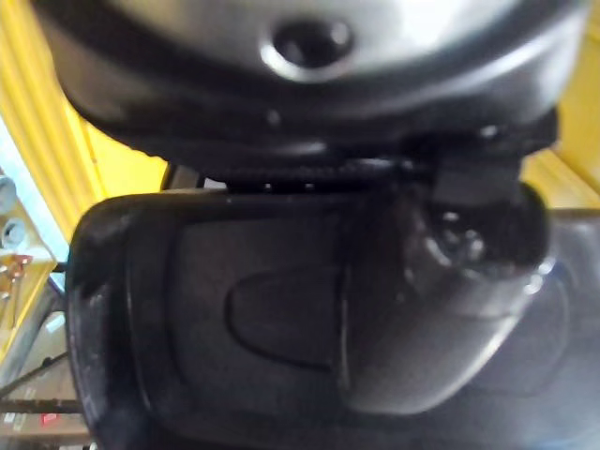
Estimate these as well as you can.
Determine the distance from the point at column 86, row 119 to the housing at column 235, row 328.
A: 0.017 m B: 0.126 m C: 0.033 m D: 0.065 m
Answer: D
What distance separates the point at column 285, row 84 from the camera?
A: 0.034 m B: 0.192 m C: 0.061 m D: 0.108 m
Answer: C
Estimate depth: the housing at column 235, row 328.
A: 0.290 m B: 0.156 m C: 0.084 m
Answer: C
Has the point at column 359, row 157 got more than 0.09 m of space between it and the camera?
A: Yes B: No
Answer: B
